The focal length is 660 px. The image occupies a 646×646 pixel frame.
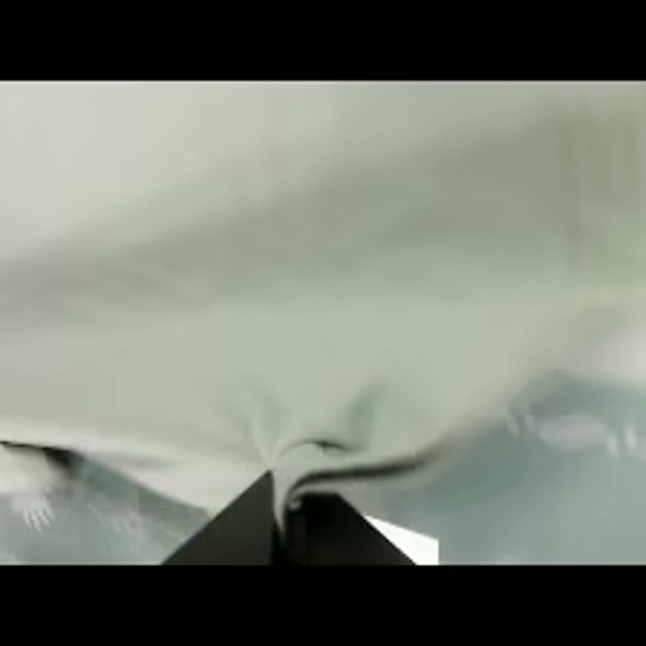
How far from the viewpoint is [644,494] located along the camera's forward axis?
240 mm

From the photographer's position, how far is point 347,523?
5.94 inches

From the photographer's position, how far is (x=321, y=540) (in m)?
0.143

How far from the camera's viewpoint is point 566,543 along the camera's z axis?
0.262 meters

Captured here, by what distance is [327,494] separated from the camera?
0.175 m
